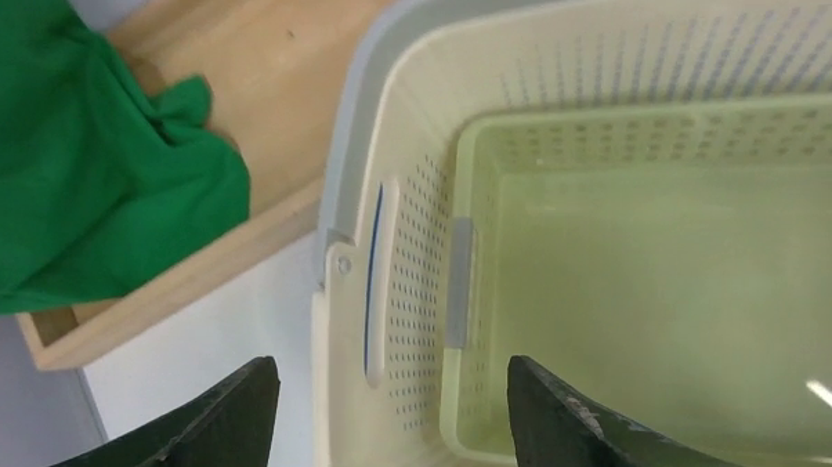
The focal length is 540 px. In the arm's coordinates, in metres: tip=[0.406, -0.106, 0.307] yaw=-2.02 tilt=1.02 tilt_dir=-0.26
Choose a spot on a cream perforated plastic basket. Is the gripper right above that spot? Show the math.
Cream perforated plastic basket: at (474, 46)
Going straight down, the gripper lands at: (496, 361)
Error right in the picture ≈ 0.011 m (measured parallel to the ground, though from here the point appears left of the landing spot)
Error up in the picture ≈ 0.156 m
Picture right, in the arm's axes = (cos(yaw), sin(yaw)) = (cos(-2.02), sin(-2.02)) = (-0.434, -0.901)
Picture up, in the arm's axes = (-sin(yaw), cos(yaw)) = (0.901, -0.434)
Move = error right * picture right + error up * picture up = 0.011 * (-0.434, -0.901) + 0.156 * (0.901, -0.434) = (0.136, -0.078) m
Target = tip + move = (0.406, -0.106) + (0.136, -0.078) = (0.542, -0.184) m
Distance to move = sqrt(0.136^2 + (-0.078)^2) = 0.157 m
Lined up (within 0.02 m)? 0.157 >= 0.02, so no
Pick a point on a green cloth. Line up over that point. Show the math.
Green cloth: at (87, 181)
Going straight down, the gripper lands at: (496, 361)
Error right in the picture ≈ -0.315 m
Error up in the picture ≈ 0.145 m
Picture right, in the arm's axes = (cos(yaw), sin(yaw)) = (cos(-2.02), sin(-2.02)) = (-0.434, -0.901)
Picture up, in the arm's axes = (-sin(yaw), cos(yaw)) = (0.901, -0.434)
Move = error right * picture right + error up * picture up = -0.315 * (-0.434, -0.901) + 0.145 * (0.901, -0.434) = (0.267, 0.221) m
Target = tip + move = (0.406, -0.106) + (0.267, 0.221) = (0.673, 0.115) m
Distance to move = sqrt(0.267^2 + 0.221^2) = 0.347 m
Lined up before moving (within 0.02 m)? 0.347 >= 0.02, so no
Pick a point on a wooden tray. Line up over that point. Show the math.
Wooden tray: at (271, 35)
Going straight down, the gripper lands at: (496, 361)
Error right in the picture ≈ -0.188 m
Error up in the picture ≈ 0.287 m
Picture right, in the arm's axes = (cos(yaw), sin(yaw)) = (cos(-2.02), sin(-2.02)) = (-0.434, -0.901)
Picture up, in the arm's axes = (-sin(yaw), cos(yaw)) = (0.901, -0.434)
Move = error right * picture right + error up * picture up = -0.188 * (-0.434, -0.901) + 0.287 * (0.901, -0.434) = (0.340, 0.045) m
Target = tip + move = (0.406, -0.106) + (0.340, 0.045) = (0.746, -0.061) m
Distance to move = sqrt(0.340^2 + 0.045^2) = 0.343 m
Lined up before moving (within 0.02 m)? 0.343 >= 0.02, so no
